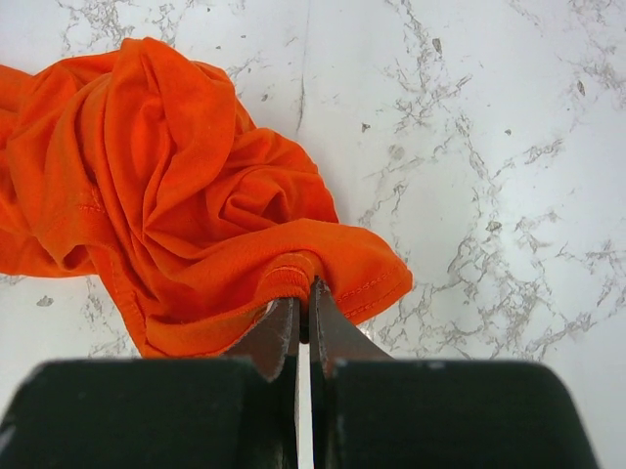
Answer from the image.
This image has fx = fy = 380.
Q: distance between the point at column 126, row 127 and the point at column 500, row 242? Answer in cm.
26.8 centimeters.
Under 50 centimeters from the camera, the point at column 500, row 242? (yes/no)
Yes.
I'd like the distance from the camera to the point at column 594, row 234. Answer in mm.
300 millimeters.
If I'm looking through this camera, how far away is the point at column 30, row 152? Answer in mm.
232 millimeters.
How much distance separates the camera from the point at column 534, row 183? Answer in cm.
30.5 centimeters.
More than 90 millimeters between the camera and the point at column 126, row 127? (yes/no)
Yes.
